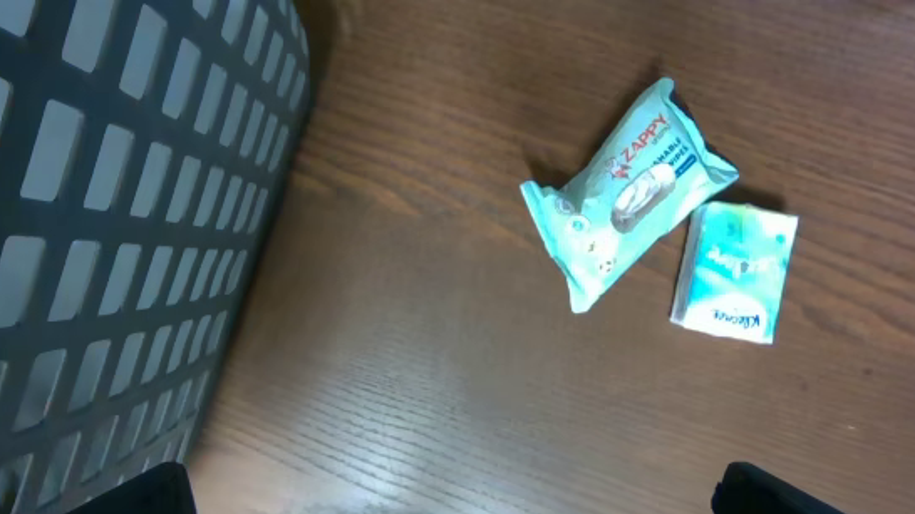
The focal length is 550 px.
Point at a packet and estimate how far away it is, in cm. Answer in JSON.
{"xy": [654, 173], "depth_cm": 29.7}
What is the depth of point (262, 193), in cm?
31.4
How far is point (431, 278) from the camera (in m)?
0.347
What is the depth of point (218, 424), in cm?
36.1
